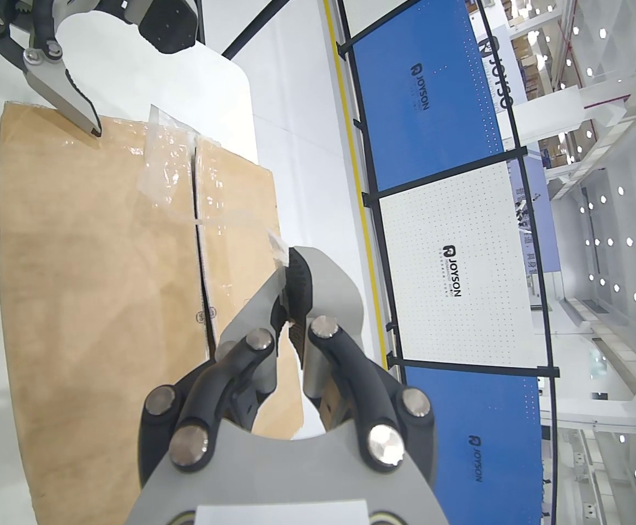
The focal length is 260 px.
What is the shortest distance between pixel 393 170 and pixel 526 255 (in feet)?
3.96

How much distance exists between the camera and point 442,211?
217.5 centimetres

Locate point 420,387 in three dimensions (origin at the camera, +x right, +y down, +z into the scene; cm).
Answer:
(89.3, 111.6, 240.1)

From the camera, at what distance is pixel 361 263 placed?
2.24 m

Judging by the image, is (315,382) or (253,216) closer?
(315,382)

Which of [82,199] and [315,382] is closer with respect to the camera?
[315,382]

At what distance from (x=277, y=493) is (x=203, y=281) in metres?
0.19

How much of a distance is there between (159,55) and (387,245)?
2.29 m

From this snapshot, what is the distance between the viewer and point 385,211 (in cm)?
245.6

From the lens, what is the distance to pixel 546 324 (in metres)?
1.87

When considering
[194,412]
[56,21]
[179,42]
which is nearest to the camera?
[194,412]

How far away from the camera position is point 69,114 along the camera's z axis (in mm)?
140

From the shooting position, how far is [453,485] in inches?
88.85

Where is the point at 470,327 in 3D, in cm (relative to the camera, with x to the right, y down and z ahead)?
(120.0, 52.7, 215.6)

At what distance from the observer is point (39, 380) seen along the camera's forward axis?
0.437 ft

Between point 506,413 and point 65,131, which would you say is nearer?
point 65,131

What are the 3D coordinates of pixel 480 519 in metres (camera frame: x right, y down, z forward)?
(1.337, 2.108, 2.134)

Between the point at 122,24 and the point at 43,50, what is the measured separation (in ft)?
1.13

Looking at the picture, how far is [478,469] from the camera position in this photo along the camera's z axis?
2145mm

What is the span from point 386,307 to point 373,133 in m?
1.63

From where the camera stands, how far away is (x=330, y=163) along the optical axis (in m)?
2.04

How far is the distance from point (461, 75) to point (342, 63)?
3.712ft

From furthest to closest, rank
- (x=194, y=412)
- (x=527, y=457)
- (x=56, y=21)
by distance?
(x=527, y=457) → (x=56, y=21) → (x=194, y=412)
